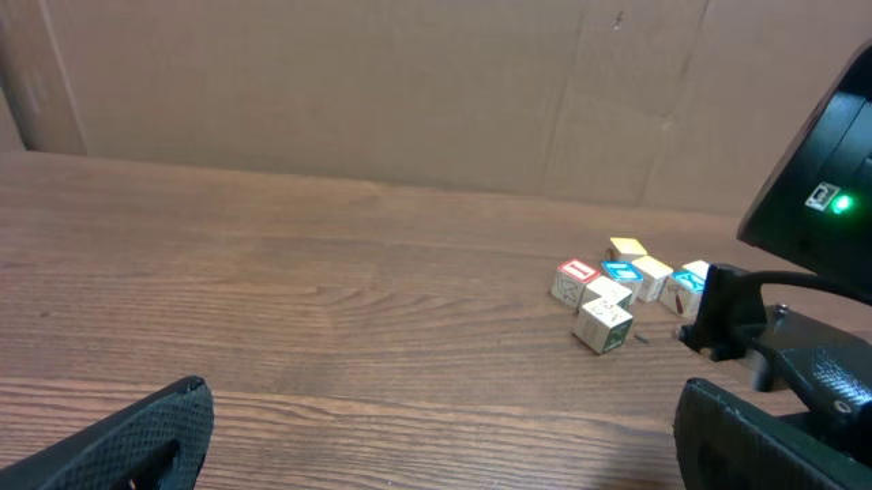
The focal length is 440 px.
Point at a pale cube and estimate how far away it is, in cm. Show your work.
Pixel: (577, 272)
Endpoints: (560, 299), (584, 264)
Apparent size = sqrt((584 - 560)^2 + (299 - 264)^2) = 42 px
Actual size ≈ 3.9 cm
Distance from the camera = focal length * actual size / apparent size = 440 * 3.9 / 42 = 40.9 cm
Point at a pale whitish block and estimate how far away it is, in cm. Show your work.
Pixel: (604, 321)
Endpoints: (579, 310), (623, 339)
Apparent size = sqrt((623 - 579)^2 + (339 - 310)^2) = 53 px
Actual size ≈ 4.3 cm
Distance from the camera = focal length * actual size / apparent size = 440 * 4.3 / 53 = 35.7 cm
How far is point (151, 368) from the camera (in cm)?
30.3
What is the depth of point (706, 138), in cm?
58.9
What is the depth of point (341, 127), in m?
0.60
